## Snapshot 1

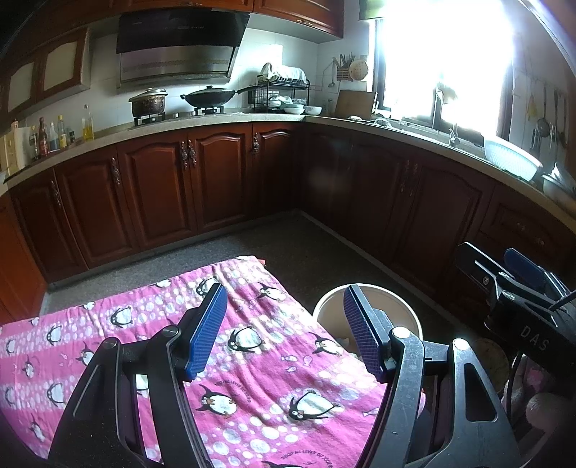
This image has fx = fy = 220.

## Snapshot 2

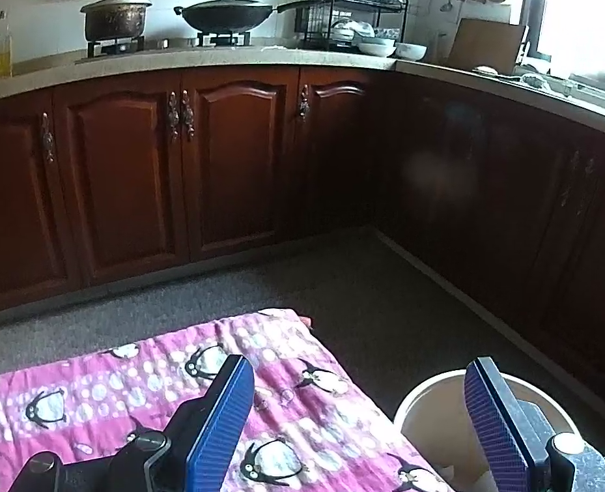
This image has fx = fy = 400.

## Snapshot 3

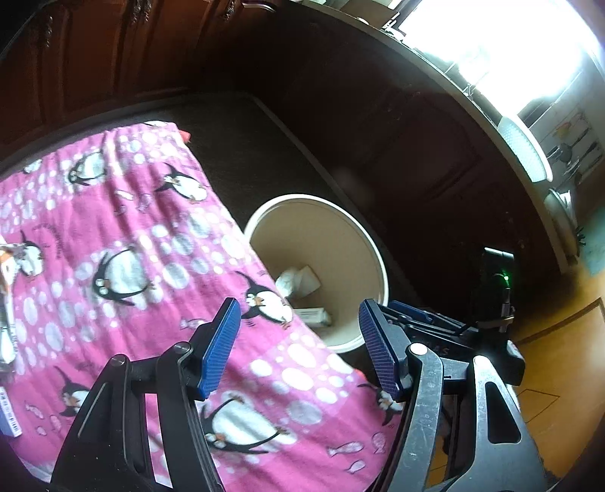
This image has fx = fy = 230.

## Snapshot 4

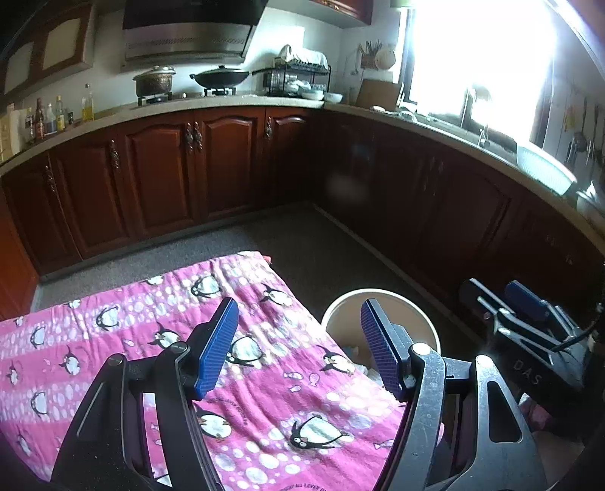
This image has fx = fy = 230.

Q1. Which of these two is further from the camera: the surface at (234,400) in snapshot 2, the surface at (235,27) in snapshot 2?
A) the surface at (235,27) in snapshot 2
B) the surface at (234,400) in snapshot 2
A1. A

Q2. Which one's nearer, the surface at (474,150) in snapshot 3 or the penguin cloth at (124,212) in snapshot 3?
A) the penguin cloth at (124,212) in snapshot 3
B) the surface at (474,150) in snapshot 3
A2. A

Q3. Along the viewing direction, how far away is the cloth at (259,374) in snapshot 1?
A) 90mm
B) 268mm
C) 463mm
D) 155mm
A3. B

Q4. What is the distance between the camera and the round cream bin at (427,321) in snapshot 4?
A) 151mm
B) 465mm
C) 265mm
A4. B

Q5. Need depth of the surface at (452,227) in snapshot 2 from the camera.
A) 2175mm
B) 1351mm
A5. B

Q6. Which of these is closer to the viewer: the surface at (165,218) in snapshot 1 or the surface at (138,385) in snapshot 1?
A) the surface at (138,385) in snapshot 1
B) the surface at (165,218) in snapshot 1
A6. A

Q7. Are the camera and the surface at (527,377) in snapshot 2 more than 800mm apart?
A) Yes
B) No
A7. A

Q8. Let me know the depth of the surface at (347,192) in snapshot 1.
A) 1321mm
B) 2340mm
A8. A

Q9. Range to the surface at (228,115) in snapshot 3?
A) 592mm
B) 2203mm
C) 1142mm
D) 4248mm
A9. C

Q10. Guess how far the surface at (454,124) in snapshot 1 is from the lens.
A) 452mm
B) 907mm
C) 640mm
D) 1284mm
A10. B

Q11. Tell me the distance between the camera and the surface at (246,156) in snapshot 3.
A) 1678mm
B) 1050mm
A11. B

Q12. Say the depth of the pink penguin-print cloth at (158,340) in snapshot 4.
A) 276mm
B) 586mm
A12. A

